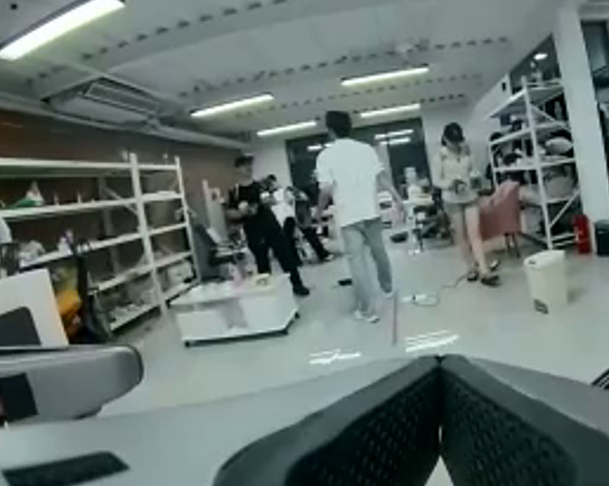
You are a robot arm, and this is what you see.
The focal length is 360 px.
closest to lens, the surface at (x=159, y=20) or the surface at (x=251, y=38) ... surface at (x=159, y=20)
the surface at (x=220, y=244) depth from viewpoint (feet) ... 19.2
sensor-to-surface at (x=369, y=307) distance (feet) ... 10.3
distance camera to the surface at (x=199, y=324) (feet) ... 11.1
